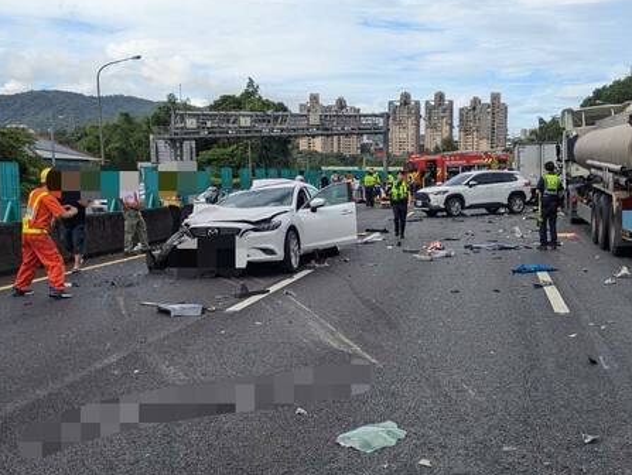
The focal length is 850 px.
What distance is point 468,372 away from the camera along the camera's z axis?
22.9 feet

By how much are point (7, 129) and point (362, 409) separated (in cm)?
6124

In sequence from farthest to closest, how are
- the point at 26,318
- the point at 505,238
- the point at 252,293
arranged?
the point at 505,238
the point at 252,293
the point at 26,318

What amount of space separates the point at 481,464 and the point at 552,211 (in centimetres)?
1368

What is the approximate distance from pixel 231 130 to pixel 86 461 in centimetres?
6311

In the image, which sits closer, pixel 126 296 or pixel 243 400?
pixel 243 400

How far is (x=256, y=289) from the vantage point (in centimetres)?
1280

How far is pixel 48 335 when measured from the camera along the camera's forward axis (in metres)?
9.23

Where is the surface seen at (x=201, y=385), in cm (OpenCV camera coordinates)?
(-91, 118, 682)

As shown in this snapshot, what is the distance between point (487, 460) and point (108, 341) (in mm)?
5123

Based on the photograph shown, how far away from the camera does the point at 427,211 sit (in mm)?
35231

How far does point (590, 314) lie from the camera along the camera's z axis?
9.67 m

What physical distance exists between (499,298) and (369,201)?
1294 inches

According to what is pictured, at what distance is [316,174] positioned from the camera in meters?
57.0

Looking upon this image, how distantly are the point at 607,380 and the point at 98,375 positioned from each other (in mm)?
4176

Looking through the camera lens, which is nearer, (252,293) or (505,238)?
(252,293)

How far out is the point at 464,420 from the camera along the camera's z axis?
5571 millimetres

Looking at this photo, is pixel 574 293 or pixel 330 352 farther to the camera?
pixel 574 293

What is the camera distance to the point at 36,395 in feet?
21.7

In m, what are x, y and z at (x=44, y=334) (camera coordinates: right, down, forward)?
(-2.87, 1.04, 9.32)

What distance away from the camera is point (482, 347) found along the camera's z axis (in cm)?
802

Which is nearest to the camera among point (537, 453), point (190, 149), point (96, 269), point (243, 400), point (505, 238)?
point (537, 453)

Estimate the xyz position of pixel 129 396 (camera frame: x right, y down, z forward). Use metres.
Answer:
(-1.40, 1.21, 6.53)
